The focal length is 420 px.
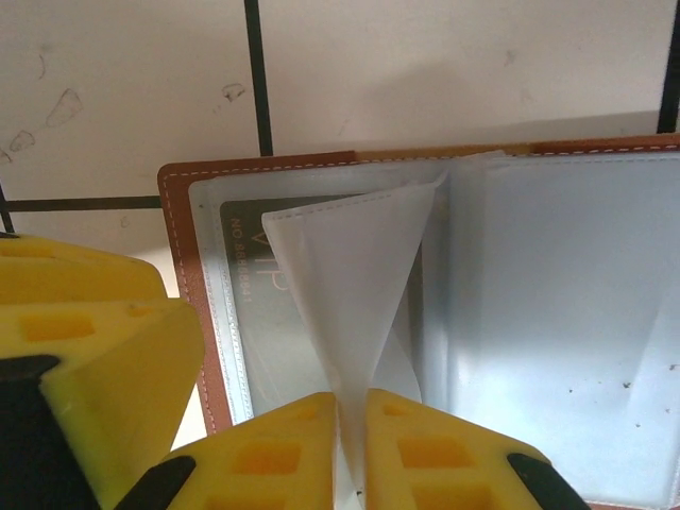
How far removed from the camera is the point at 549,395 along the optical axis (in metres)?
0.12

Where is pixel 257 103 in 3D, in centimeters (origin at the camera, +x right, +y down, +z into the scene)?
(-2.3, -4.3, 11.6)

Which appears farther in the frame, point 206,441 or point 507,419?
point 507,419

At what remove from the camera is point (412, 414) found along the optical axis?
7.7 cm

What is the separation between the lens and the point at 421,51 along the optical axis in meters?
0.10

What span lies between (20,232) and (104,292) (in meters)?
0.08

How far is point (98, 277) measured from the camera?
0.10m

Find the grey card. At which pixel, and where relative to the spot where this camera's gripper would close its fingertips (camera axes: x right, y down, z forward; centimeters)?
(247, 278), offset (-2.9, -2.9, 2.7)

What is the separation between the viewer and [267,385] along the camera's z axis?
131 millimetres

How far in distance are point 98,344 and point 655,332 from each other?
4.94 inches

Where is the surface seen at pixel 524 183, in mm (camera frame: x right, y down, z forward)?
(45, -18, 101)

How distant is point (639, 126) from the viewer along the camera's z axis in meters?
0.10

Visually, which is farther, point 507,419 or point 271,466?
point 507,419

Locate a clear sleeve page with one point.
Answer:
(356, 287)

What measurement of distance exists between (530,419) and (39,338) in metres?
0.12

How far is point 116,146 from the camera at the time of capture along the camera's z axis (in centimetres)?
12.9

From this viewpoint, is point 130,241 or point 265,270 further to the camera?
point 130,241

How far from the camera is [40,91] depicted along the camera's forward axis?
129mm

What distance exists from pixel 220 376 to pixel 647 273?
0.406 ft
